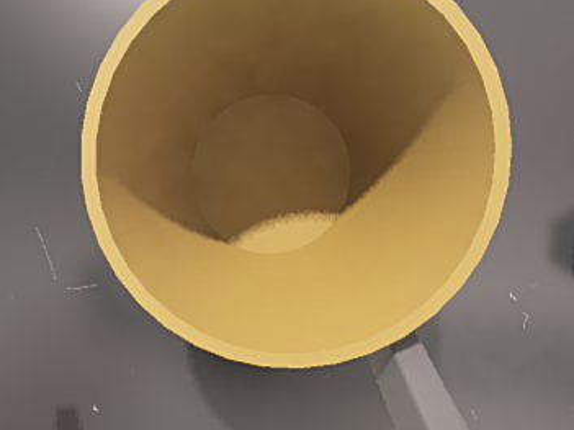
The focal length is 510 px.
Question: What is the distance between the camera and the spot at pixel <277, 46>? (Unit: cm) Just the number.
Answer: 14.1

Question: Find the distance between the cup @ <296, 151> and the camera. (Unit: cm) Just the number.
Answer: 17.7

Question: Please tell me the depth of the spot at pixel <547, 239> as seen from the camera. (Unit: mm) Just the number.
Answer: 190

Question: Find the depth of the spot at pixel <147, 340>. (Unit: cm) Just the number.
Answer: 17.8

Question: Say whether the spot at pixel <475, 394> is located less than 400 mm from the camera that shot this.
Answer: yes

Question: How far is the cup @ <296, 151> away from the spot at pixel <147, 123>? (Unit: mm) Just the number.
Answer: 63

